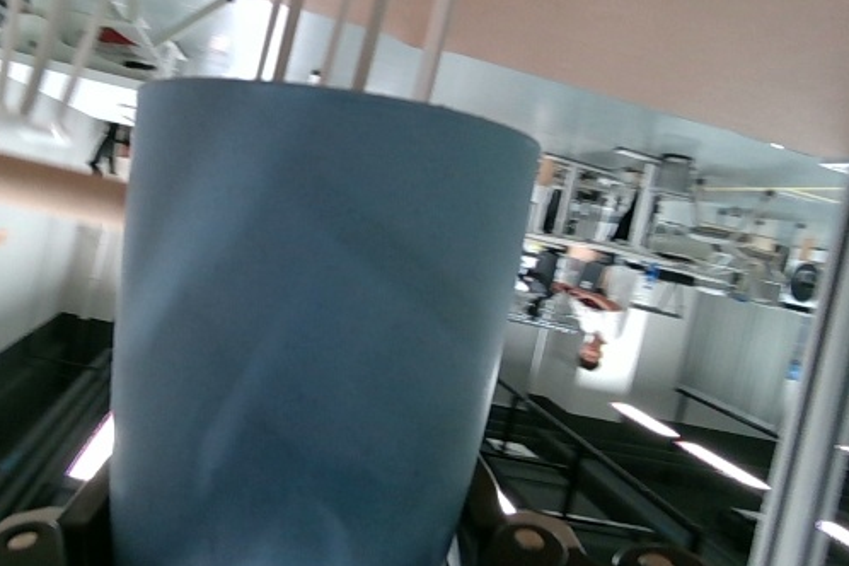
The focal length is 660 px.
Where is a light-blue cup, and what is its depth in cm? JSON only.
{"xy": [324, 237], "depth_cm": 9.3}
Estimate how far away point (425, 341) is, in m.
0.10
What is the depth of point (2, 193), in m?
0.17
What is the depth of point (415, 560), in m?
0.11
